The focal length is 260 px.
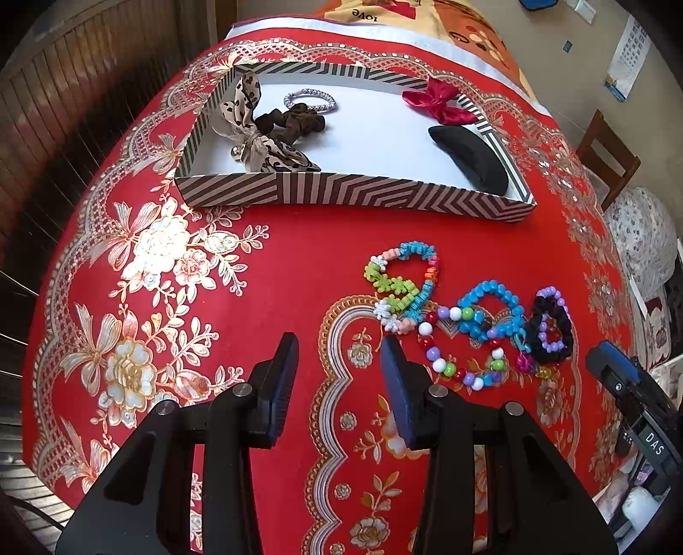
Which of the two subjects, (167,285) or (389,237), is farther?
(389,237)

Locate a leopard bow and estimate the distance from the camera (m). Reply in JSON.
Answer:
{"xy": [252, 128], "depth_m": 0.200}

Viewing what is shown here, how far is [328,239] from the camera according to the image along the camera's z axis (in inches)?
7.62

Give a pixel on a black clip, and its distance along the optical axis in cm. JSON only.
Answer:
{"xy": [474, 156], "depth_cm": 22.1}

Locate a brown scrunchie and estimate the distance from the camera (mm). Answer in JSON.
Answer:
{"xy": [295, 122], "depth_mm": 210}

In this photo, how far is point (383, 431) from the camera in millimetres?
147

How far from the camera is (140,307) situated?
15.2 cm

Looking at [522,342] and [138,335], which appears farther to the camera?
[522,342]

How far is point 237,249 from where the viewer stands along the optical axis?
0.18m

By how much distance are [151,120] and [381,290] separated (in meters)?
0.35

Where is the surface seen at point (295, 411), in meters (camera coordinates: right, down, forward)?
(-0.026, 0.081, 0.145)

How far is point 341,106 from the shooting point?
267mm

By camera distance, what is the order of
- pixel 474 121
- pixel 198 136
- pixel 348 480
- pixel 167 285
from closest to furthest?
pixel 348 480
pixel 167 285
pixel 198 136
pixel 474 121

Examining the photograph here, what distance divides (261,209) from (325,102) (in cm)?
18.0

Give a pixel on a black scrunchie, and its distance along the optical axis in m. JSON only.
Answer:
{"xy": [553, 329], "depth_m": 0.189}

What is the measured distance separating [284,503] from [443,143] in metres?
0.35

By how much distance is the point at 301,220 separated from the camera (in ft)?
0.64

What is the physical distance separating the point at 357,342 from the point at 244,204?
0.13 m

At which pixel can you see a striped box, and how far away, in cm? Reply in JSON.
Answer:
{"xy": [354, 192], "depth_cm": 18.9}

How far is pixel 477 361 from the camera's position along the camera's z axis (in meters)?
0.17

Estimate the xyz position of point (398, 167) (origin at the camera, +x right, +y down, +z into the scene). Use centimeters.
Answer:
(5.8, -10.8, 23.5)

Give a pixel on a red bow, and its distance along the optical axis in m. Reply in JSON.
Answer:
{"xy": [440, 103], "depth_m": 0.261}

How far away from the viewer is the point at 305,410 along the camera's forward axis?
147 millimetres
